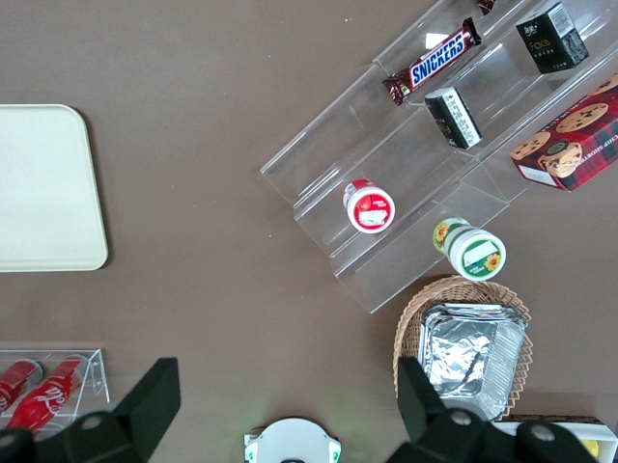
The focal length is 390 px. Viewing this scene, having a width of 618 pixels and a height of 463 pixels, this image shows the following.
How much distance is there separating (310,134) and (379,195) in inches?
8.32

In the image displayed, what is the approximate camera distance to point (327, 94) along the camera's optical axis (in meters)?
0.55

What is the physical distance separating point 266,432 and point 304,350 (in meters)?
0.17

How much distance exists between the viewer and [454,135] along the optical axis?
45.8 centimetres

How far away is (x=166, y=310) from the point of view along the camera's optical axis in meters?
0.65

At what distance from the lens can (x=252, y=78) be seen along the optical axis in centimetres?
54.2

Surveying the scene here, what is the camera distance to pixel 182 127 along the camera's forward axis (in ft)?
1.83

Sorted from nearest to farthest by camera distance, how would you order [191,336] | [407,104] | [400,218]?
[407,104]
[400,218]
[191,336]

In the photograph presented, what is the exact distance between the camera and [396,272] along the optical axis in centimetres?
55.0

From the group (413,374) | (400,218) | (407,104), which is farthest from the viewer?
(400,218)

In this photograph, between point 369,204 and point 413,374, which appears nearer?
point 413,374

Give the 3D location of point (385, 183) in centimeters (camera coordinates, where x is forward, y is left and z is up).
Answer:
(59.4, -11.0, 7.0)

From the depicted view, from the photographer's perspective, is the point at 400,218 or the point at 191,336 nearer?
the point at 400,218

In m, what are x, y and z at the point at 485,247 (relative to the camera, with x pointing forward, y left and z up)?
(0.377, -0.167, -0.018)

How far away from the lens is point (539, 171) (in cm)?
44.7

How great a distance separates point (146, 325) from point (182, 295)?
0.09 metres

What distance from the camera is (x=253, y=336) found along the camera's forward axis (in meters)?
0.67

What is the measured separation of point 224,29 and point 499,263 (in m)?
0.46

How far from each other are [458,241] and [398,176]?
22.0 centimetres

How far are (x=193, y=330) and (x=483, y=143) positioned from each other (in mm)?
544

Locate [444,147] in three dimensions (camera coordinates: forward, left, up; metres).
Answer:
(0.585, -0.198, 0.125)

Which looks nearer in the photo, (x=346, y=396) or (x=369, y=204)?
(x=369, y=204)

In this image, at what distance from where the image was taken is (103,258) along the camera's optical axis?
61.2cm
